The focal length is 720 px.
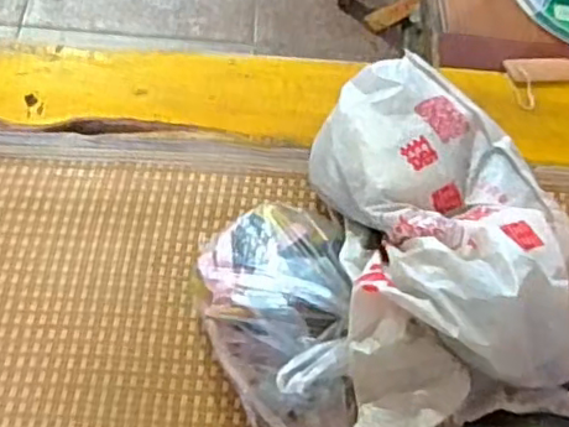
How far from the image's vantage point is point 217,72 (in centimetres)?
86.1

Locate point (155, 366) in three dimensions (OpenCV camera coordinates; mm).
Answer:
(-124, 147, 690)

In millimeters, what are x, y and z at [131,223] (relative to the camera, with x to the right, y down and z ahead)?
(-164, 11, 765)

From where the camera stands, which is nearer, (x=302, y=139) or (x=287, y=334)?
(x=287, y=334)

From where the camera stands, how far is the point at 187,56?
0.87 metres

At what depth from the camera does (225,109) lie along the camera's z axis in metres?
0.84

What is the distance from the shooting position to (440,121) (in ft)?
2.39

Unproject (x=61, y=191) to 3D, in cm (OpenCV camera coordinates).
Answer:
(-24.6, -2.4, 77.6)

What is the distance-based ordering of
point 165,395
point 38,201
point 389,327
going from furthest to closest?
point 38,201 > point 165,395 > point 389,327

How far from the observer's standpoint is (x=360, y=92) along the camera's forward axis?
75.4 cm

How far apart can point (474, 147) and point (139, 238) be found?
0.35 meters

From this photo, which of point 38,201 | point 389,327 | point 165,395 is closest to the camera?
point 389,327

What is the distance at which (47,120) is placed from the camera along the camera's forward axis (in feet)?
2.65

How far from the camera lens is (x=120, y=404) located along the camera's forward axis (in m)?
0.67

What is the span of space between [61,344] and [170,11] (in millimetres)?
1315

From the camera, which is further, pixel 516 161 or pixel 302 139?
pixel 302 139

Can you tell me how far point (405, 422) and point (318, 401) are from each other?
2.89 inches

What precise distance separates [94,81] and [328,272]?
0.37 m

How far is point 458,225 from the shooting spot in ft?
2.16

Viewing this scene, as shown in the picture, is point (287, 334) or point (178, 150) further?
point (178, 150)

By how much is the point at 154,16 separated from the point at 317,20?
0.43 metres

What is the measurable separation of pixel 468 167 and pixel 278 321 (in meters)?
0.25

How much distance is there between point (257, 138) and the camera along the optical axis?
825 mm
